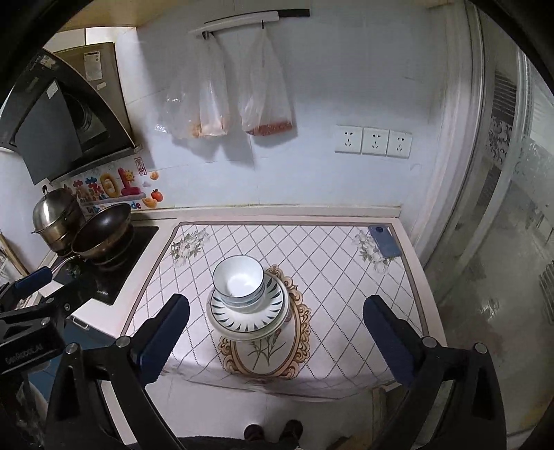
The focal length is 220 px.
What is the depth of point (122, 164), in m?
0.710
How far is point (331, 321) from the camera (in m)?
0.483
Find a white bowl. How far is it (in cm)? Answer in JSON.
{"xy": [237, 277], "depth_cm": 51.6}
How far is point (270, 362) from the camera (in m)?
0.419
